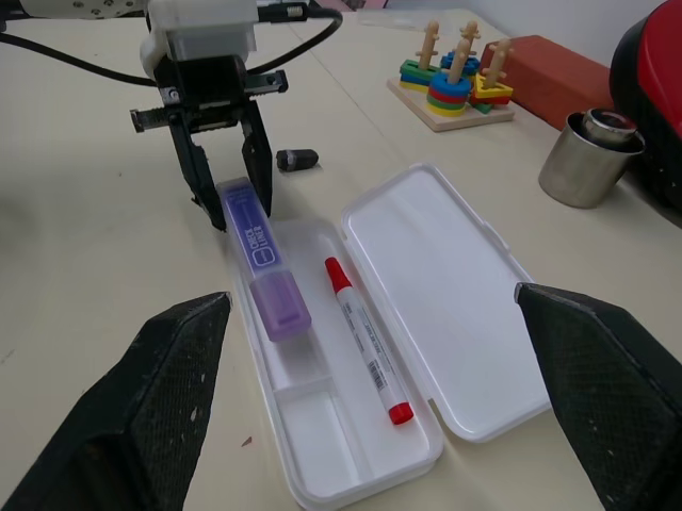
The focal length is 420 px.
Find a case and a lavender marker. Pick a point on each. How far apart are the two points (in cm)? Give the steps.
Case: pixel (434, 274), depth ≈ 29.5 cm
Lavender marker: pixel (278, 298), depth ≈ 25.7 cm
Gap across the image ≈ 10.5 cm
Depth gap = 29.5 - 25.7 = 3.8 cm
Straight-line distance = sqrt(gap across the image^2 + depth gap^2) = sqrt(10.5^2 + 3.8^2) = 11.2 cm
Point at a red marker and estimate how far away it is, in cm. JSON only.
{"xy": [370, 345], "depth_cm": 27.9}
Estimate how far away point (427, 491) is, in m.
0.229
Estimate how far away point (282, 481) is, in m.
0.224
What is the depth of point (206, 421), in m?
0.085
